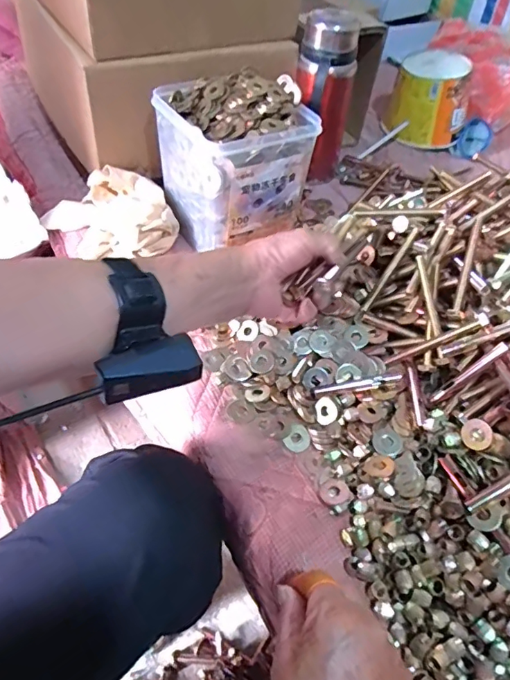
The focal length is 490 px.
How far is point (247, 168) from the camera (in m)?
0.52
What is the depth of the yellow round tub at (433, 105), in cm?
82.7
